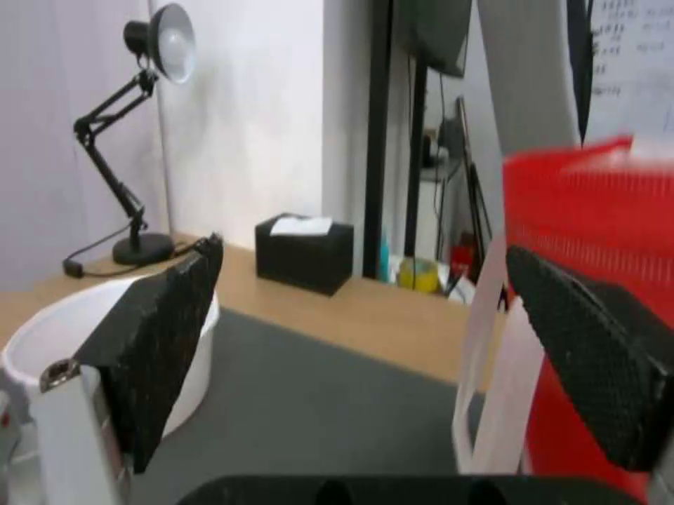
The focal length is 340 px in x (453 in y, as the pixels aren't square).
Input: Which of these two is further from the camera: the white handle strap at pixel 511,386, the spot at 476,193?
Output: the spot at 476,193
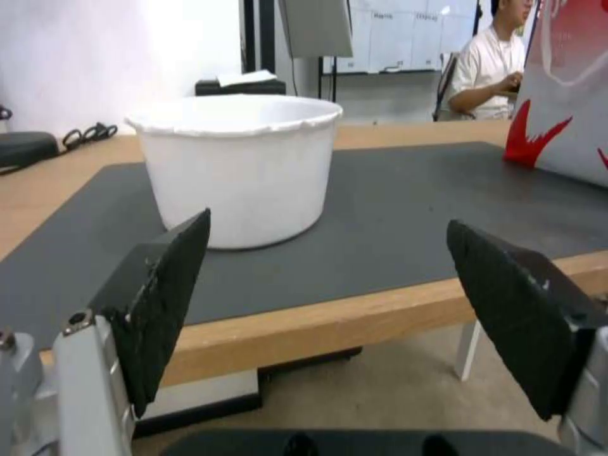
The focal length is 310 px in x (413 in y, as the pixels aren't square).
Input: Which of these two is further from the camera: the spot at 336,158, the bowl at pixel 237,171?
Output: the spot at 336,158
